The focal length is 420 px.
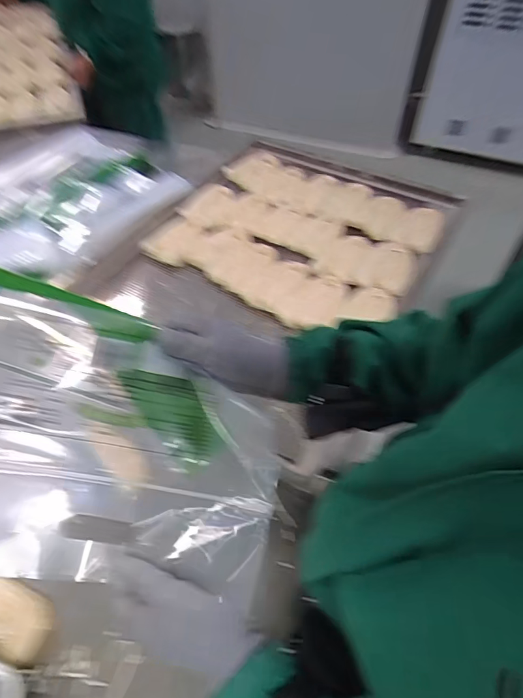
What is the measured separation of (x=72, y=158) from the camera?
108.6 cm

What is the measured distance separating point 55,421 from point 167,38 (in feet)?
7.324

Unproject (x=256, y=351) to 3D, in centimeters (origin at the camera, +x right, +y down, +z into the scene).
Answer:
(-0.5, 0.3, 39.4)

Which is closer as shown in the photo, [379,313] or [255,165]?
[379,313]

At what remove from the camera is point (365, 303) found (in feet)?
2.530

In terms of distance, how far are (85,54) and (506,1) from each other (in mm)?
1634

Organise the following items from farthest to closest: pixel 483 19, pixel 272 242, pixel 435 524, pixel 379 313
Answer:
1. pixel 483 19
2. pixel 272 242
3. pixel 379 313
4. pixel 435 524

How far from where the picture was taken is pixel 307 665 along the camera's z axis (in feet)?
1.056

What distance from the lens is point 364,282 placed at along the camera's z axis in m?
0.800

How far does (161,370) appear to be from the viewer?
39.6 cm

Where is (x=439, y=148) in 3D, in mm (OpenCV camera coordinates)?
(917, -1031, 2169)

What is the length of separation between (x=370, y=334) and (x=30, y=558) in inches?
19.66

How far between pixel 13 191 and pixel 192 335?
85.0 centimetres

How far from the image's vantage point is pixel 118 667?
18.45 inches

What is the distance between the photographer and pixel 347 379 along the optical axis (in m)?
0.397

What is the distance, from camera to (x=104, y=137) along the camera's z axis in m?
1.133

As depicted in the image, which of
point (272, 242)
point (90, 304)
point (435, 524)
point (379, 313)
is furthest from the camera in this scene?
point (272, 242)

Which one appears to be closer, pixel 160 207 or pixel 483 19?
pixel 160 207

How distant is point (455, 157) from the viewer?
2.025 metres

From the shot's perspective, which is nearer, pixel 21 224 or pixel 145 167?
pixel 21 224

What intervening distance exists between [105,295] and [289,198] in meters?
0.455

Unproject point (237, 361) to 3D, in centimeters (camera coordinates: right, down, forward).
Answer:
(-2.2, 1.2, 39.3)

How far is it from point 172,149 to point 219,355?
909 mm
